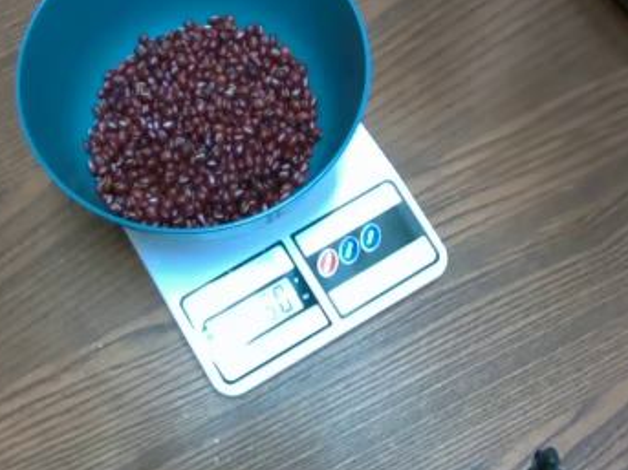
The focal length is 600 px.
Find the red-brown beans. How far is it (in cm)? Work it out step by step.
Location: (198, 117)
Edges: (84, 145), (316, 101)
Span in pixels = sqrt((316 - 84)^2 + (145 - 101)^2) = 236 px
Physical span: about 13.0 cm
Distance from the camera = focal length * physical span / span in pixels = 600 * 13.0 / 236 = 33.1 cm
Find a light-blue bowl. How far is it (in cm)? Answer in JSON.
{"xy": [57, 63], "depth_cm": 30.7}
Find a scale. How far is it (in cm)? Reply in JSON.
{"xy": [281, 300], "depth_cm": 33.4}
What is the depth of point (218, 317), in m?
0.33
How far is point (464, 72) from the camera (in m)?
0.38
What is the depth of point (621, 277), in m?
0.34
